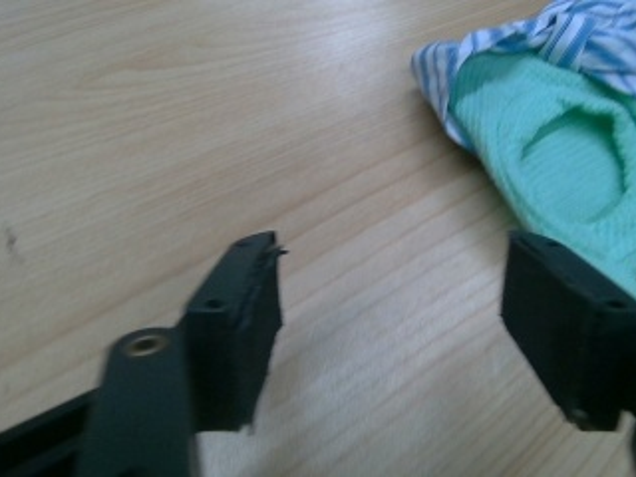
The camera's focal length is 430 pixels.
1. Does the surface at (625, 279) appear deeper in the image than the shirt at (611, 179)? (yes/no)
No
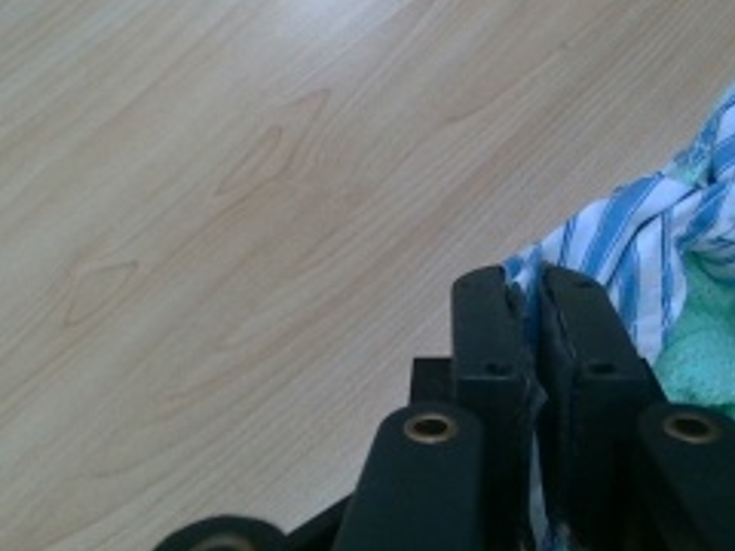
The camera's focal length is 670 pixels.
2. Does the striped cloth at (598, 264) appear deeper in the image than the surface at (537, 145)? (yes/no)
No
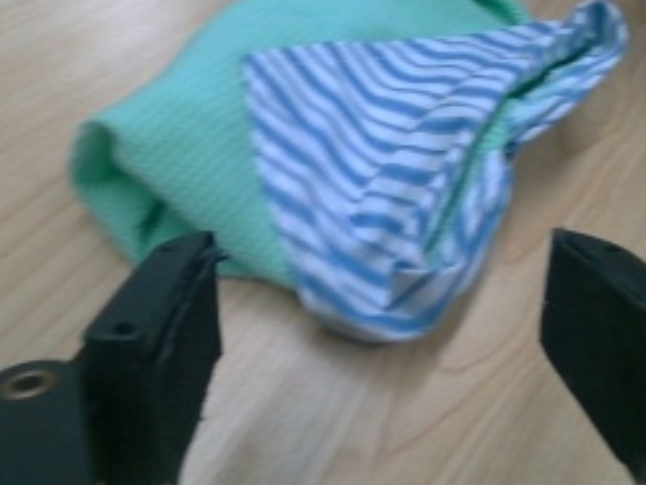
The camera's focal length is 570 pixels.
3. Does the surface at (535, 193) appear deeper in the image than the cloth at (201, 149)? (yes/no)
Yes
